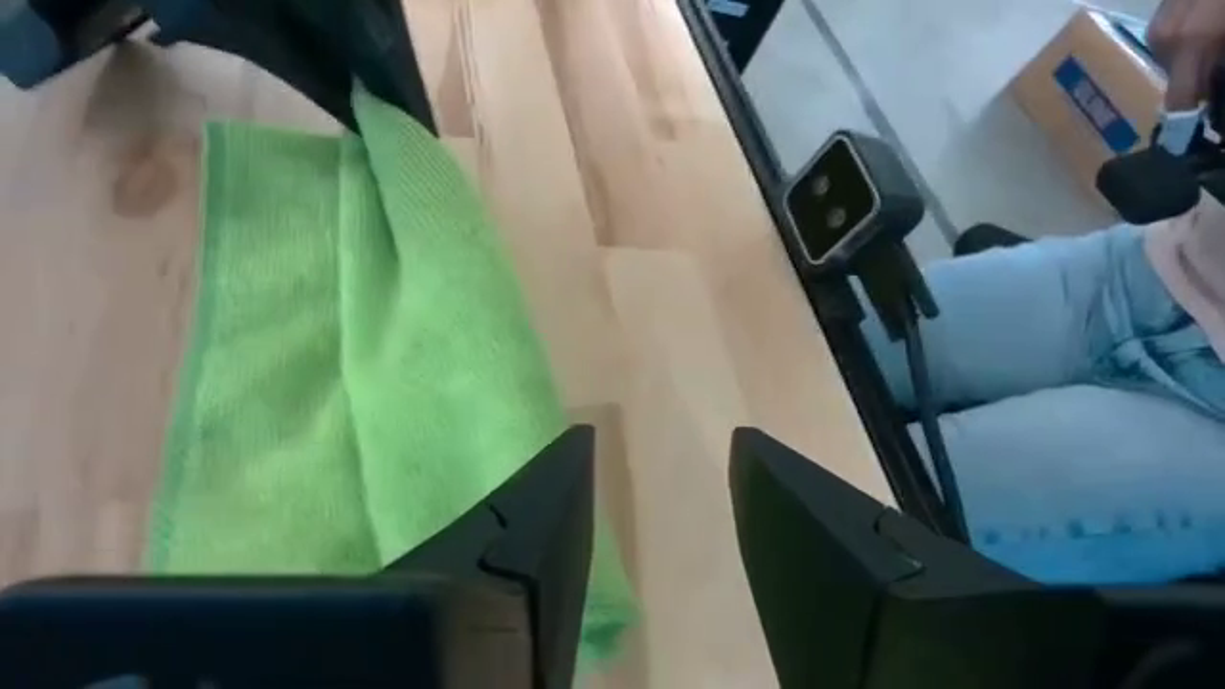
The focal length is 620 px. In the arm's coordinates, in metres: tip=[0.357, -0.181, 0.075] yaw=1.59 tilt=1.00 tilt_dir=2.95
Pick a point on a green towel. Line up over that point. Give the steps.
Green towel: pixel (368, 404)
Spot straight below the gripper: (562, 579)
Gap right in the image ≈ -0.061 m
Gap up in the image ≈ 0.041 m
Image right, in the arm's axes = (cos(yaw), sin(yaw)) = (cos(1.59), sin(1.59)) = (-0.019, 1.000)
Image up, in the arm's axes = (-sin(yaw), cos(yaw)) = (-1.000, -0.019)
Move = gap right × image right + gap up × image up = -0.061 × (-0.019, 1.000) + 0.041 × (-1.000, -0.019) = (-0.040, -0.062) m
Goal = tip + move = (0.357, -0.181) + (-0.040, -0.062) = (0.317, -0.243) m
Length of the move = √((-0.040)² + (-0.062)²) = 0.074 m
Lined up before the move (within 0.02 m)? 0.074 ≥ 0.02, so no
